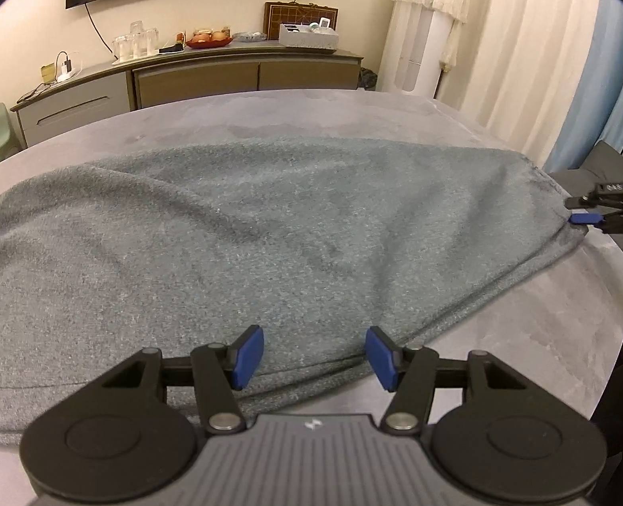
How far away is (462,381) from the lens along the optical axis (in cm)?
8.8

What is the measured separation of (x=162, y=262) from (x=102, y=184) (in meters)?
0.111

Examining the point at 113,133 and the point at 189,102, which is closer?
the point at 113,133

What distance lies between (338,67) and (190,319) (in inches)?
58.28

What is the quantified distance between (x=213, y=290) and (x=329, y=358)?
0.282 ft

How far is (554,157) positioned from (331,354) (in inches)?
69.58

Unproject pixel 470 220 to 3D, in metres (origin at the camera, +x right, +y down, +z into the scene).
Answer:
(0.163, -0.034, 0.277)

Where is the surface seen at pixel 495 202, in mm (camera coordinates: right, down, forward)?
(224, -64, 312)

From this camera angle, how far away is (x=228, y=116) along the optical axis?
0.415 m

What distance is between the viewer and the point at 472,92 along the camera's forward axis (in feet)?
4.546

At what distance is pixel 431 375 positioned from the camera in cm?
7.9

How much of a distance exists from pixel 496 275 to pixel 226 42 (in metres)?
1.447

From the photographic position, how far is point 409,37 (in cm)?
127.4

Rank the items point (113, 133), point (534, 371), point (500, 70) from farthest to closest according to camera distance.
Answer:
point (500, 70), point (113, 133), point (534, 371)

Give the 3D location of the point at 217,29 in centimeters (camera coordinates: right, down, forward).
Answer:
(-50.3, -120.0, 121.0)

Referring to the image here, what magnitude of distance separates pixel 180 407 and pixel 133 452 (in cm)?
9.0

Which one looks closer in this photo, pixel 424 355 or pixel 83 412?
pixel 83 412

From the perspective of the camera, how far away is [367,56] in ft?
5.365

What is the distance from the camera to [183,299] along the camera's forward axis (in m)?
0.179

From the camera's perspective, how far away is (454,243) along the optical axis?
0.248 m

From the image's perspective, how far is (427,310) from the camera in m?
0.196

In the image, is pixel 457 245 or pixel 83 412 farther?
pixel 457 245

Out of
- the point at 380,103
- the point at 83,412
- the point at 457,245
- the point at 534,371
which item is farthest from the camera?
the point at 380,103
